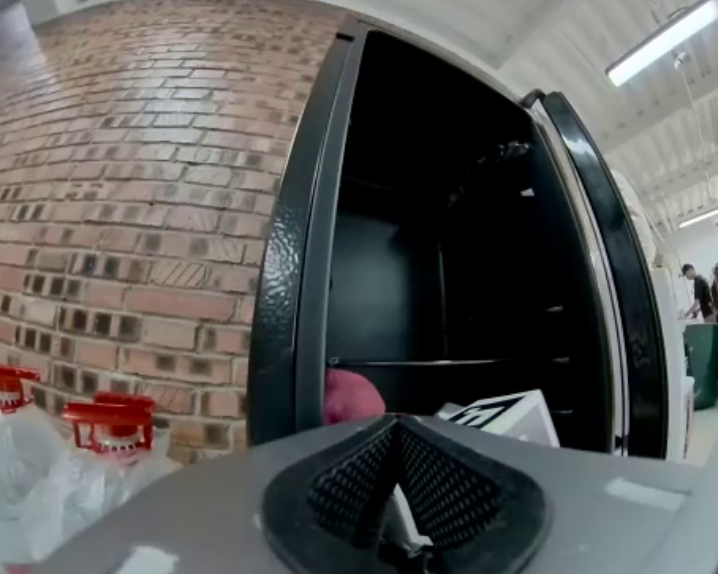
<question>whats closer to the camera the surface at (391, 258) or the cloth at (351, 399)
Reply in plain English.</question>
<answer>The closer one is the cloth at (351, 399).</answer>
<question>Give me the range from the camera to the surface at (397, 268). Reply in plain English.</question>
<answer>51.2 cm, roughly.</answer>
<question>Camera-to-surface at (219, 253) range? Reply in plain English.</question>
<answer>It's roughly 48.0 cm from the lens.</answer>
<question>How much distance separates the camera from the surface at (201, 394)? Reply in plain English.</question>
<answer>Around 40.2 cm.</answer>
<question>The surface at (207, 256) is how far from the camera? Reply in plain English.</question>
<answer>Around 47.2 cm.</answer>
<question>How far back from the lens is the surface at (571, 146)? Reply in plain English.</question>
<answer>Somewhere near 25.7 cm.</answer>
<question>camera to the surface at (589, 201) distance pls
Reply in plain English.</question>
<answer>Maybe 23.4 cm.</answer>
